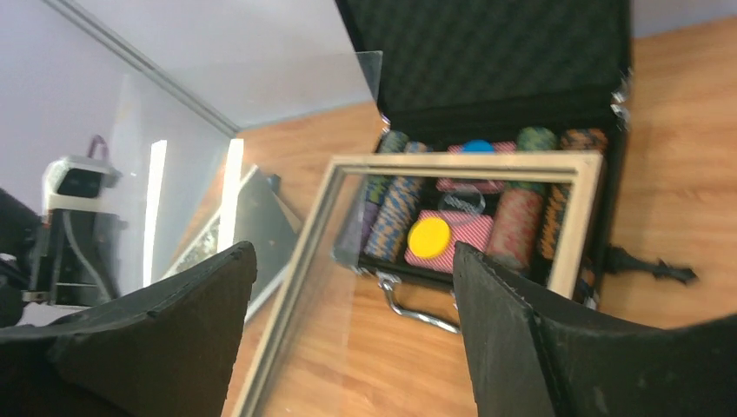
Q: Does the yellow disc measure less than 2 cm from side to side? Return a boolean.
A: False
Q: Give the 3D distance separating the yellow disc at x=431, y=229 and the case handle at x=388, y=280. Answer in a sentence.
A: It's about 7.3 cm.
